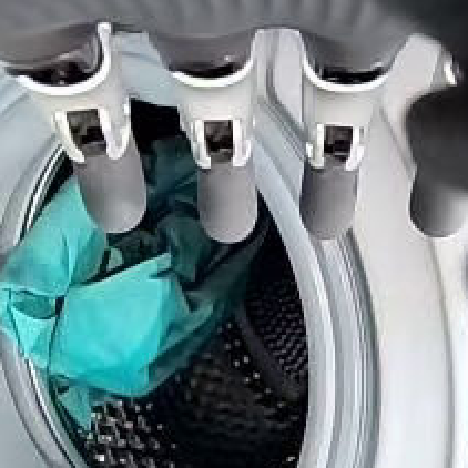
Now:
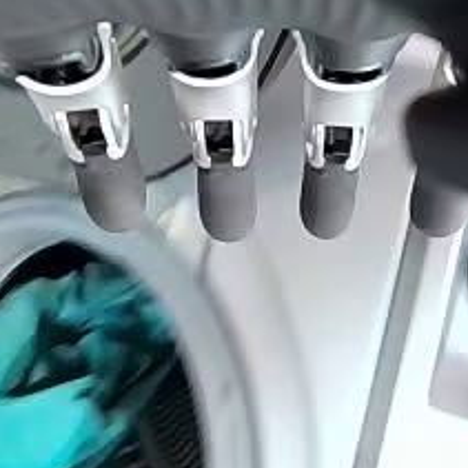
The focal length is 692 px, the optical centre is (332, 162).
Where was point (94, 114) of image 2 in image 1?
on the gripper
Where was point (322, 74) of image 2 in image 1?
on the gripper
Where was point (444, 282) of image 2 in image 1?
out of view
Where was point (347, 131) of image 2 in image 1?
on the gripper
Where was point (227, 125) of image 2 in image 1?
on the gripper
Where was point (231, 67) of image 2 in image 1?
on the gripper
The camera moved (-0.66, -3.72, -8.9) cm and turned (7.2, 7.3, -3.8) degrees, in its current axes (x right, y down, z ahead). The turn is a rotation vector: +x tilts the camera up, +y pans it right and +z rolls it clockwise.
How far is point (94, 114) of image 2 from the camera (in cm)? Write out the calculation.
In image 1: it moves with the camera, so can't triangulate
Depth ~ 16.1 cm
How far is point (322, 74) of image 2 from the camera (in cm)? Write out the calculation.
In image 1: it moves with the camera, so can't triangulate
Depth ~ 15.7 cm
